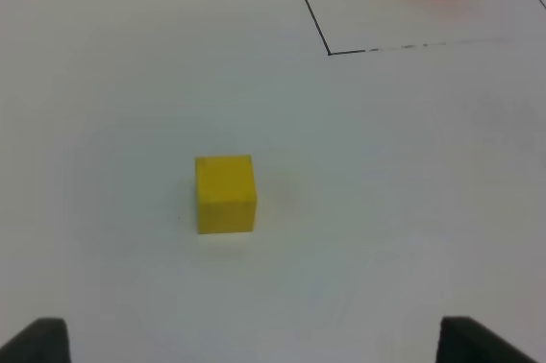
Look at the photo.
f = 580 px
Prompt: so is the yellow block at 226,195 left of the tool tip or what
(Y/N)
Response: Y

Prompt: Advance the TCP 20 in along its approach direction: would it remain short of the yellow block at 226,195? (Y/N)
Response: N

